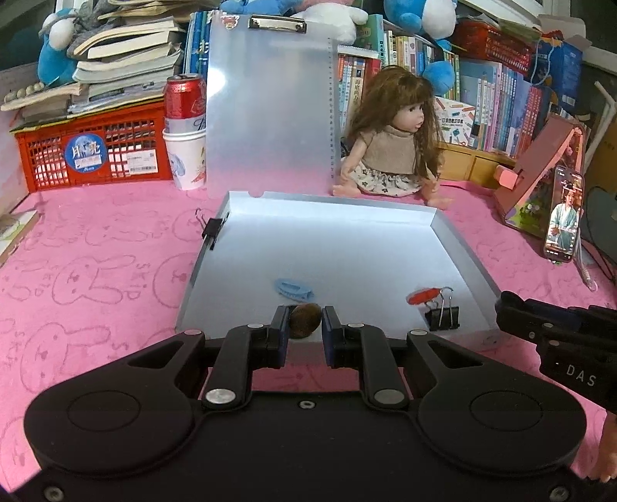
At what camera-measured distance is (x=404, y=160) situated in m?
0.471

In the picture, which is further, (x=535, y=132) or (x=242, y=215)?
(x=535, y=132)

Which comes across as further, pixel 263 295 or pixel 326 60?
pixel 326 60

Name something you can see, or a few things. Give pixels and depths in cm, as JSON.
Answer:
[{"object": "open white box", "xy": [328, 247], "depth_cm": 33.7}, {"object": "pink bunny-print cloth", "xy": [96, 239], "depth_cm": 30.6}]

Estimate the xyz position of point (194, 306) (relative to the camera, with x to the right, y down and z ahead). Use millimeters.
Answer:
(-93, 53, 222)

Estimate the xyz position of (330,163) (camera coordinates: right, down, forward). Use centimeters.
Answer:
(4.0, -13.4, 47.2)

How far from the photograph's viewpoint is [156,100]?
378 millimetres

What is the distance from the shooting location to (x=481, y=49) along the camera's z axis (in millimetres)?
474

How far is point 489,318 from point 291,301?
21.1cm

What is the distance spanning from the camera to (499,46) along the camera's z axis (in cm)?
45.2

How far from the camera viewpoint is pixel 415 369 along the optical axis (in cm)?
8.1

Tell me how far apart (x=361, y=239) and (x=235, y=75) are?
0.324 metres

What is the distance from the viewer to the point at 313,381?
20.1cm

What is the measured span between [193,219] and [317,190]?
0.675 ft

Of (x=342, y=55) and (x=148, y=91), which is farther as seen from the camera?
(x=342, y=55)

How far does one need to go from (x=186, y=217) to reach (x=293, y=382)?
0.269 metres

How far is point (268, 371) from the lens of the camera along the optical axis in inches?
8.02

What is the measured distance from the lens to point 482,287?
0.909 feet
